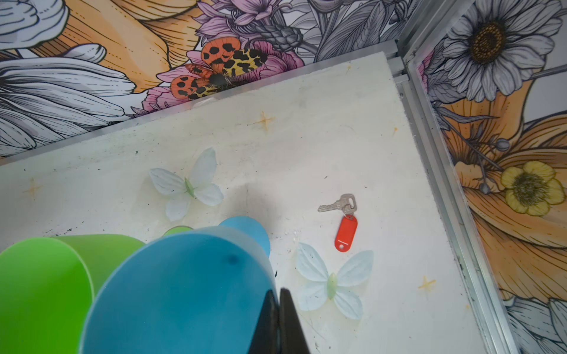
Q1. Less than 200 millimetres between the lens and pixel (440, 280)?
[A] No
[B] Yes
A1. [A]

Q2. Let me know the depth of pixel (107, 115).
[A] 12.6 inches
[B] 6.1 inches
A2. [A]

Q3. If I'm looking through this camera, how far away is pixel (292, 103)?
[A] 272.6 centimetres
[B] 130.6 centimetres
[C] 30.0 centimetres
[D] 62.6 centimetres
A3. [C]

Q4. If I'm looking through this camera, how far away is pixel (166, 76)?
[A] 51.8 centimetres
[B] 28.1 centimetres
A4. [B]

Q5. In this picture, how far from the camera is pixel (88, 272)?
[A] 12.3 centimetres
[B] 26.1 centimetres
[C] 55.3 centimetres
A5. [A]

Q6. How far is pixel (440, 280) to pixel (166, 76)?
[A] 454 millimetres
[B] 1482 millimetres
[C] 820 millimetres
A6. [A]

